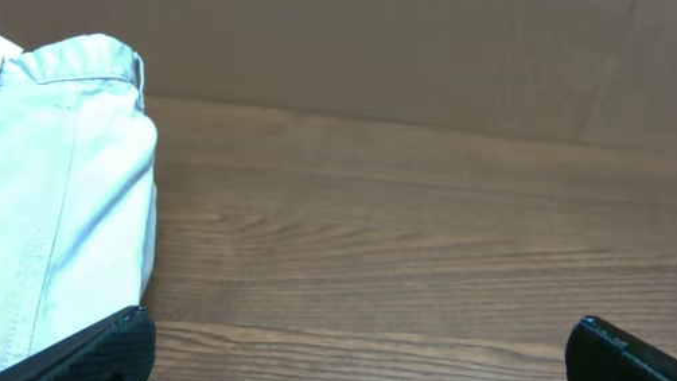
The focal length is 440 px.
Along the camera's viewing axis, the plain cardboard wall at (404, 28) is 55.1 cm out.
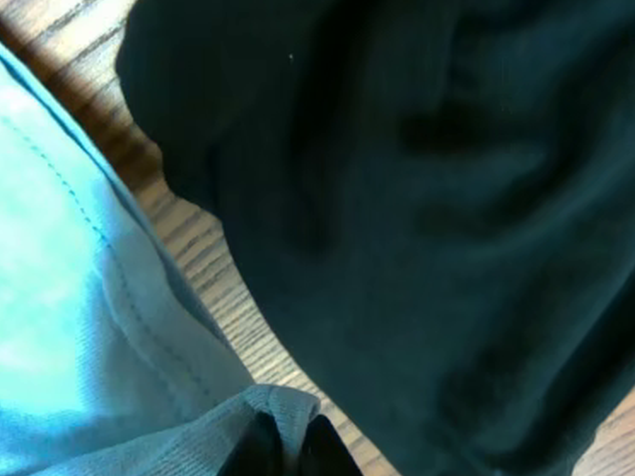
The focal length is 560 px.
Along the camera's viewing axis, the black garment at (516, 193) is 14.0 cm out.
